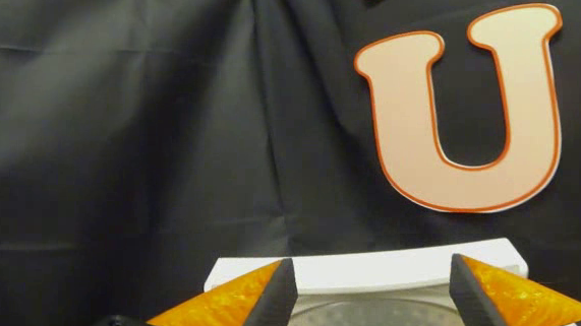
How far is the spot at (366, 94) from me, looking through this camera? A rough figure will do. about 0.57 metres
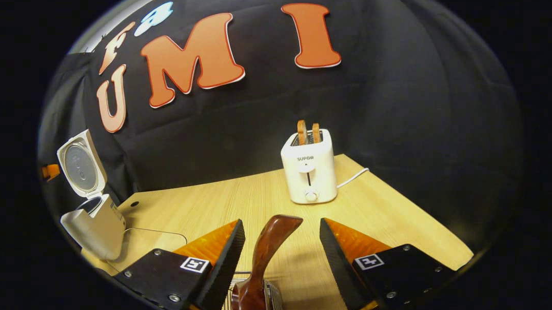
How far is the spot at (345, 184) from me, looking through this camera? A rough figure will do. about 0.43 metres
